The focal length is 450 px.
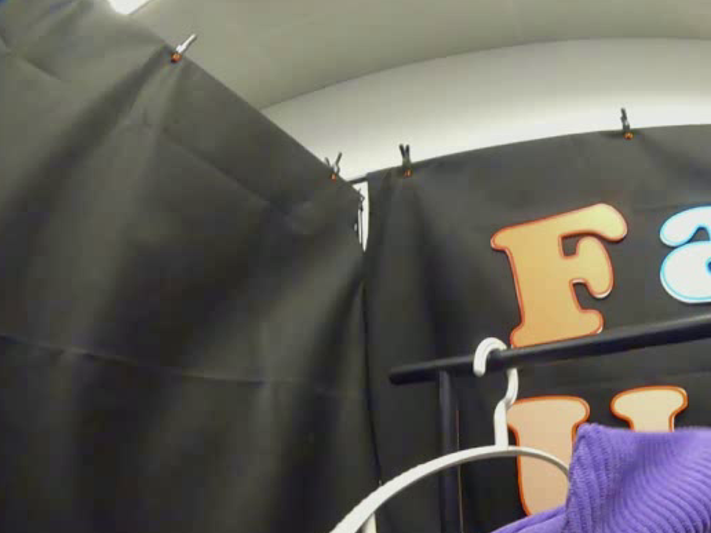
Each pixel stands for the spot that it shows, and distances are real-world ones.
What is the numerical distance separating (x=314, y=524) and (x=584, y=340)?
0.53 m

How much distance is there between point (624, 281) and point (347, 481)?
2.137ft

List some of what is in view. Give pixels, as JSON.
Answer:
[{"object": "empty white hanger", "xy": [376, 525]}]

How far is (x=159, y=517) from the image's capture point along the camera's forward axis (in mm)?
402

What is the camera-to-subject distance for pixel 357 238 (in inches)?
42.16

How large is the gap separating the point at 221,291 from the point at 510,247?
1.884ft

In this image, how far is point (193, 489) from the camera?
1.509ft

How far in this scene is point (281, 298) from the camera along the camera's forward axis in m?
0.76

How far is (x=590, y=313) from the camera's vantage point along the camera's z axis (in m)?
0.71

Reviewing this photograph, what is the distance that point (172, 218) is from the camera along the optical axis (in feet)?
2.08

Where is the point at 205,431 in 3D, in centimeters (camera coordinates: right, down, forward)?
(-21.2, 22.6, 52.4)

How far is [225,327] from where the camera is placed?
0.64 meters

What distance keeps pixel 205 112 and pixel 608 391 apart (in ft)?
3.06

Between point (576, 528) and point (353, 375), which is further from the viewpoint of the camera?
point (353, 375)

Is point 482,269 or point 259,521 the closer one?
point 259,521

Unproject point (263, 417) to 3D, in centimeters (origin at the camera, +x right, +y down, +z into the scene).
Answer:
(-14.7, 23.9, 60.9)

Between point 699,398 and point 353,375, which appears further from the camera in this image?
point 353,375

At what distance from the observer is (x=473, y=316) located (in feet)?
2.77
